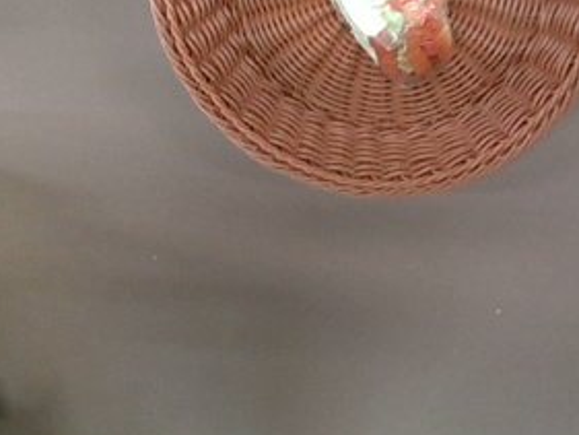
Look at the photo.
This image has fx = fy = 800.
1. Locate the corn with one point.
I don't see the corn anywhere in the frame.
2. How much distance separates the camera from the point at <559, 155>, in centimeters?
56.5 cm
